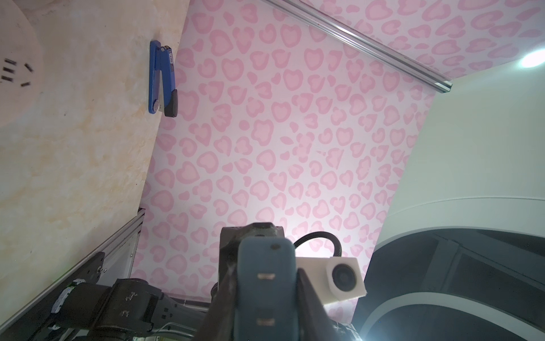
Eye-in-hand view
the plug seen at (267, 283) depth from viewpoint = 3.2 in
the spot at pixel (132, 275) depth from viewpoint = 26.8 in
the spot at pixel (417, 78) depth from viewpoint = 28.1 in
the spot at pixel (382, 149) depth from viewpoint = 30.2 in
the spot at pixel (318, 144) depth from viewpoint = 28.3 in
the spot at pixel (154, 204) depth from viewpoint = 25.5 in
